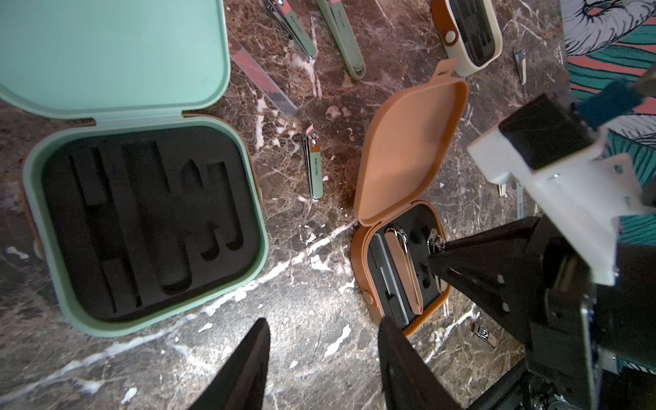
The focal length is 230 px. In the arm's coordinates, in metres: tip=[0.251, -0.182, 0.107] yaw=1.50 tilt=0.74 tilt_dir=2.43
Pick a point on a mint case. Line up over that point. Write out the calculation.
Mint case: at (263, 241)
Going straight down, the gripper lands at: (263, 281)
Offset right in the picture ≈ -0.005 m
Offset up in the picture ≈ 0.029 m
Picture right, in the arm's axes = (cos(yaw), sin(yaw)) = (cos(1.50), sin(1.50)) = (0.071, 0.997)
Picture up, in the arm's axes = (-sin(yaw), cos(yaw)) = (-0.997, 0.071)
Move = offset right × picture right + offset up × picture up = -0.005 × (0.071, 0.997) + 0.029 × (-0.997, 0.071) = (-0.029, -0.003) m
Goal = tip + move = (0.251, -0.182) + (-0.029, -0.003) = (0.222, -0.185) m
Length of the move = √((-0.029)² + (-0.003)²) = 0.029 m
Lined up to begin with (within 0.02 m)? 0.029 ≥ 0.02, so no
